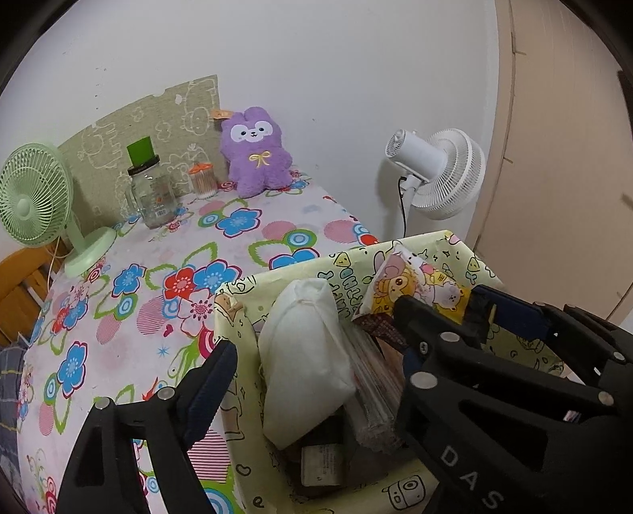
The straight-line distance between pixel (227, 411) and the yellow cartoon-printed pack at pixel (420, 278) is 11.9 cm.
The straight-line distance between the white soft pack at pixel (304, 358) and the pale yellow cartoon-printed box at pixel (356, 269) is 8.7 cm.
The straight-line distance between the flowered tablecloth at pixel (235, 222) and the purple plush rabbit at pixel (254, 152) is 15.9 cm.
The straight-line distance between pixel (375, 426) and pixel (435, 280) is 8.3 cm.
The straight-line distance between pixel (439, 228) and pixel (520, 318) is 111.0 cm.
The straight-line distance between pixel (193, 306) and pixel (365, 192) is 66.2 cm.
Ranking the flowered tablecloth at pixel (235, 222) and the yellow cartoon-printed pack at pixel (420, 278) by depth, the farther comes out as the flowered tablecloth.
